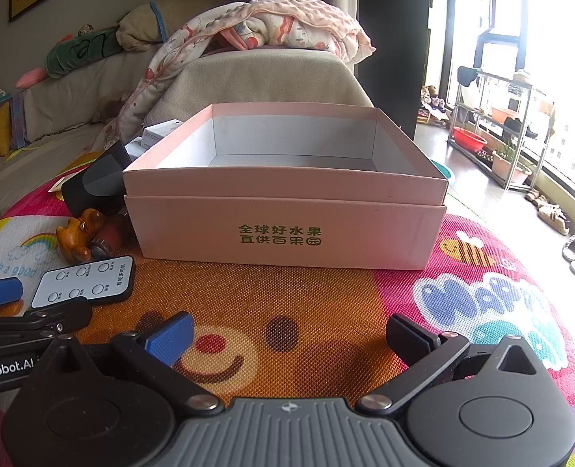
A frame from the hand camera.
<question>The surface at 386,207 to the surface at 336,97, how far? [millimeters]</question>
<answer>Looks like 308 millimetres.</answer>
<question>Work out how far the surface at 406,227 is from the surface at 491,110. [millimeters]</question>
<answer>That's roughly 2369 millimetres.</answer>
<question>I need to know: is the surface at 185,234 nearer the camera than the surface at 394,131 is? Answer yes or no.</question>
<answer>Yes</answer>
